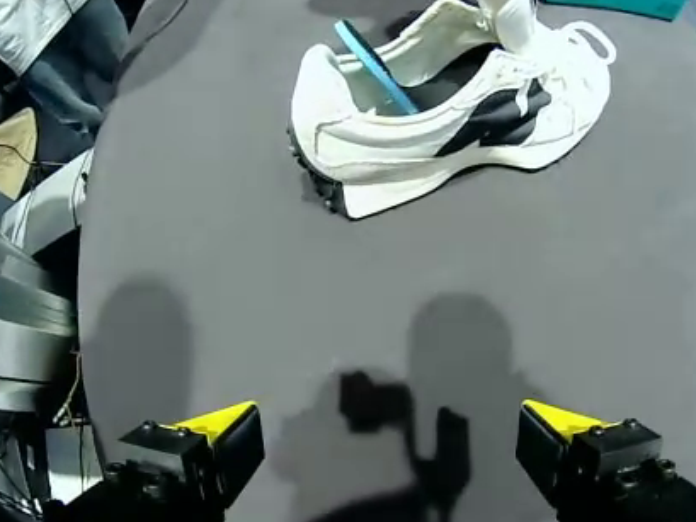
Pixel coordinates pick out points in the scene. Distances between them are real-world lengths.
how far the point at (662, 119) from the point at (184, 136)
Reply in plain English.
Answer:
My estimate is 52.1cm.
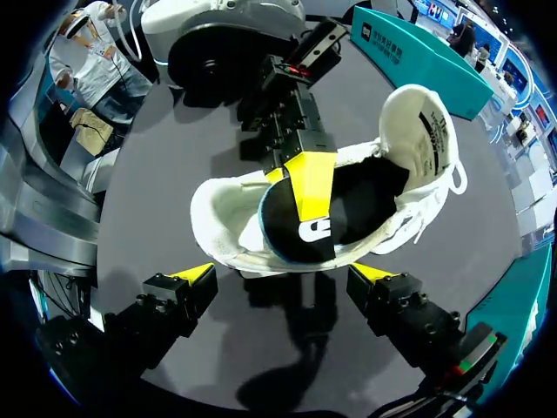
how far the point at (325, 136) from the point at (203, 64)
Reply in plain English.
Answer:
My estimate is 9.3cm.
